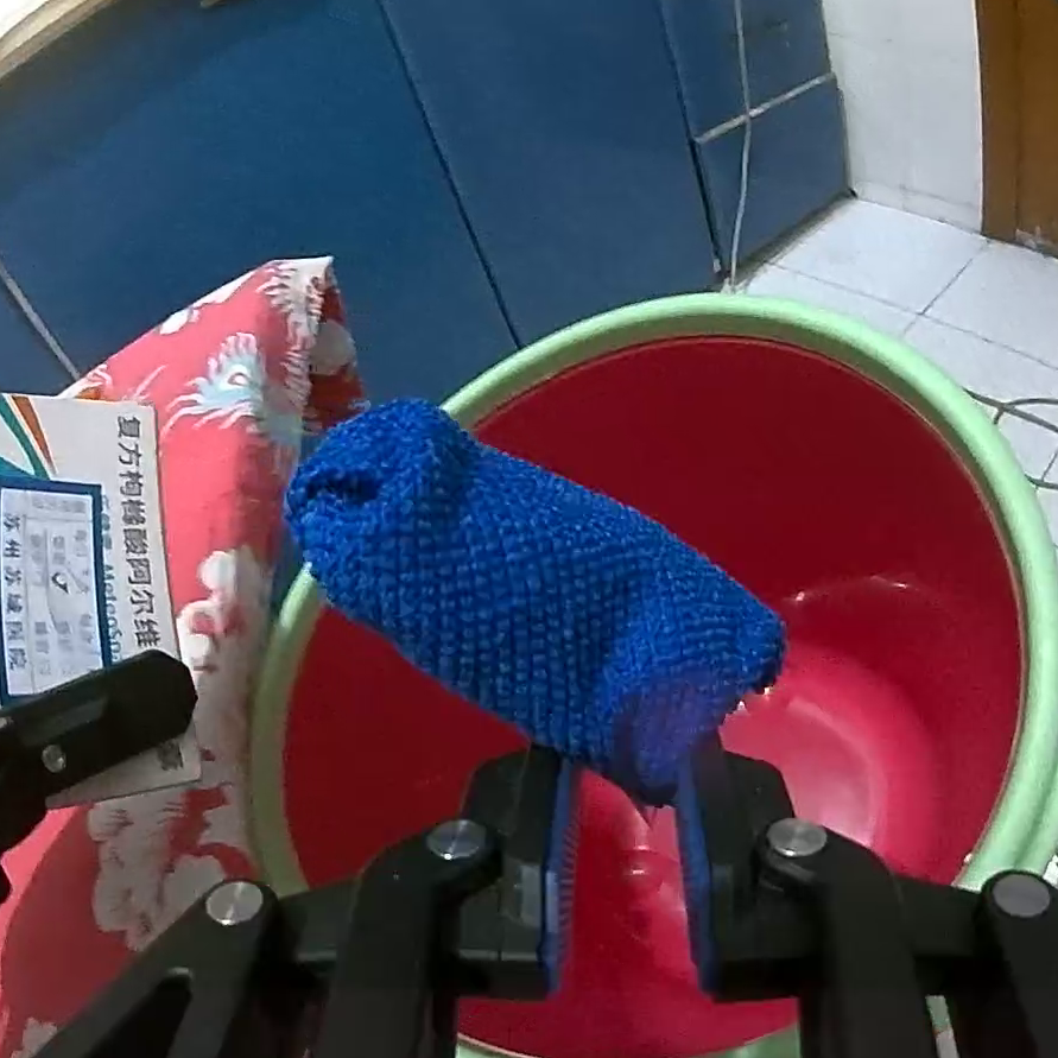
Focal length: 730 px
- width of the blue knitted cloth near (531,612) in scene: 3.2 cm
- less depth (the box near (68,557) vs the blue knitted cloth near (531,612)): the blue knitted cloth
- true distance the box near (68,557) to the blue knitted cloth near (531,612): 11.4 cm
